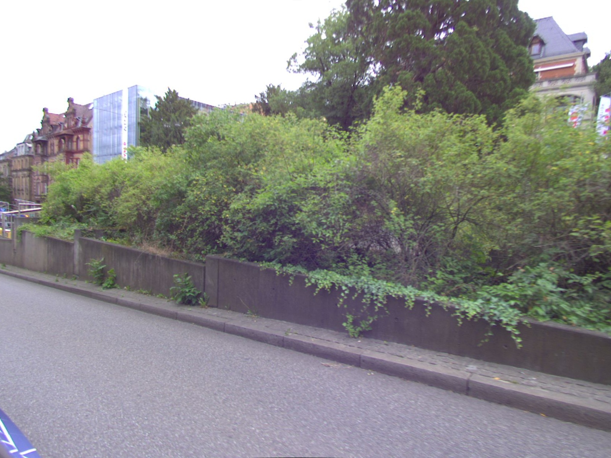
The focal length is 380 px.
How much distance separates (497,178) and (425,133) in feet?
4.22

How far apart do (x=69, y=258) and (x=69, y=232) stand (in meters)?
0.87

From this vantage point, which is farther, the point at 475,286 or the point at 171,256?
the point at 171,256

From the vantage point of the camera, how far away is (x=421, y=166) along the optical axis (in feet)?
19.0

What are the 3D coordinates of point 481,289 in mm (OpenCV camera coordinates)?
(2453, 826, 5361)

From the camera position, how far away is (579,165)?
4388 mm

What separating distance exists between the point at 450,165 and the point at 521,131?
4.71ft

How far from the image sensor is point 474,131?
600 centimetres

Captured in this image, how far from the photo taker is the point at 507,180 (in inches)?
204

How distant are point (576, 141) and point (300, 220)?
374 centimetres

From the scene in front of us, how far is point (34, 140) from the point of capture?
75104 millimetres

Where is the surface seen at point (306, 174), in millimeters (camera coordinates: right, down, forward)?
(9, -854, 6105)

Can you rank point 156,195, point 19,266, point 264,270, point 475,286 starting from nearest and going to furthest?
1. point 475,286
2. point 264,270
3. point 156,195
4. point 19,266

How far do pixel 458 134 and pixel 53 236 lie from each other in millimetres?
12074

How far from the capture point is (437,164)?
18.2 feet

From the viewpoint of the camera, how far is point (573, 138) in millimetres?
4751

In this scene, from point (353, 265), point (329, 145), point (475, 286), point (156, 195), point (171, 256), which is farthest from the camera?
point (156, 195)

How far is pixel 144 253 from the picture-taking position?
814 cm

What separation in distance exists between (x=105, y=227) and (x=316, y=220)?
9095 mm

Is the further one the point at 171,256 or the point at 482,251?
the point at 171,256

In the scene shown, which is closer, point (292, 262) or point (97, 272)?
point (292, 262)

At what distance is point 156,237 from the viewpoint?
8982 mm

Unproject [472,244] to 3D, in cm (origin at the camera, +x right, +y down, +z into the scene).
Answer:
(263, 24, 602)
